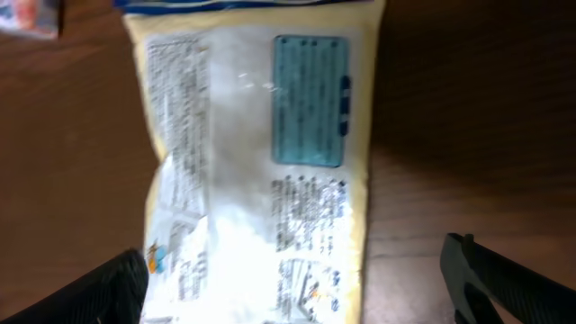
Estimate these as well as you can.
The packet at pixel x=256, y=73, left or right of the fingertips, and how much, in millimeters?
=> left 15 mm
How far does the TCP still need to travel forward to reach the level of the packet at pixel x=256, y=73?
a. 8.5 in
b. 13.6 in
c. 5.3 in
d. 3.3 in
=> d
